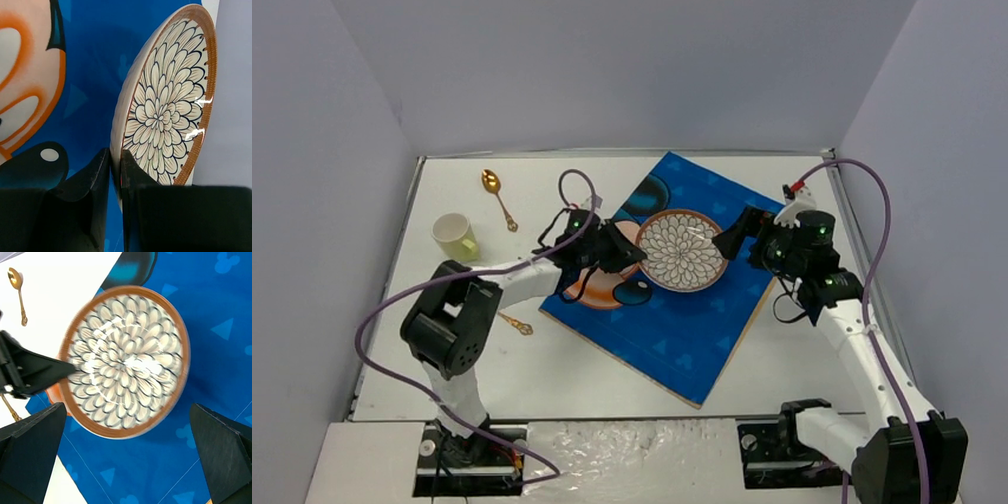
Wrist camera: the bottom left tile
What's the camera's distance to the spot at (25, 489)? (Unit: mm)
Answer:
92 mm or so.
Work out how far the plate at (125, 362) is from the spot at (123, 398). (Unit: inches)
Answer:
Straight line: 2.0 in.
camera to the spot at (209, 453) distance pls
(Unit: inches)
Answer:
Approximately 4.4 in.
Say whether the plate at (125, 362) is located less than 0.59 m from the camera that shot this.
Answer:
Yes.
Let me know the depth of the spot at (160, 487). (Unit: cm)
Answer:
I'd estimate 31.5 cm.
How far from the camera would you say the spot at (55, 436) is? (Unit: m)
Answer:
It's 0.129 m away.
